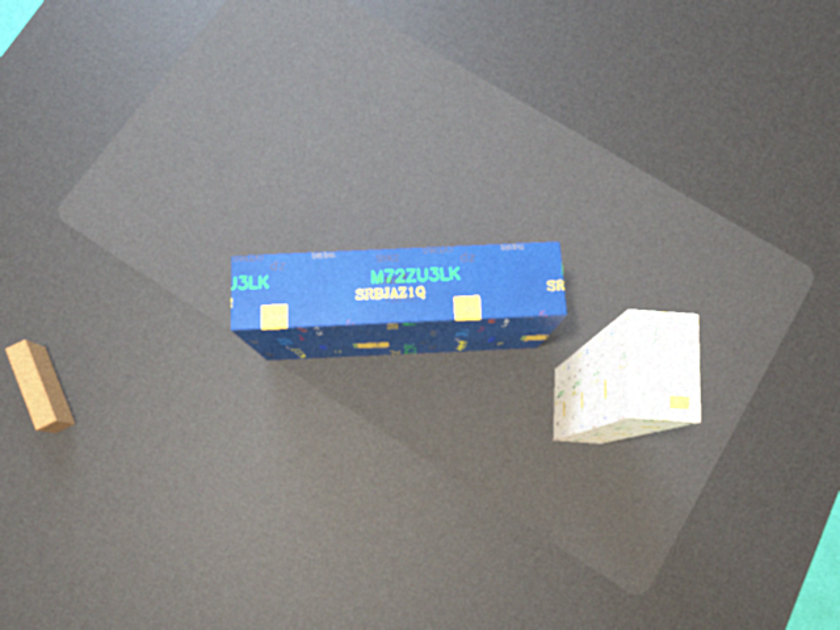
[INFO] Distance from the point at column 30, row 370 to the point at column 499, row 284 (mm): 356
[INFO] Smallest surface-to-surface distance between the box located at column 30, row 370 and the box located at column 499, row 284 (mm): 155
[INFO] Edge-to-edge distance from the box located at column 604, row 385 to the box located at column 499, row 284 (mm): 22
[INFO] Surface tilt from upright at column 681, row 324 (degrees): 90
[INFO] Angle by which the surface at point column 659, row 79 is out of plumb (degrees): 90
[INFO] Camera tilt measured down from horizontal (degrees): 77
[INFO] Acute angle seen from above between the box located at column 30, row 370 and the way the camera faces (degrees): 29
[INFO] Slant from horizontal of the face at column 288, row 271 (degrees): 0
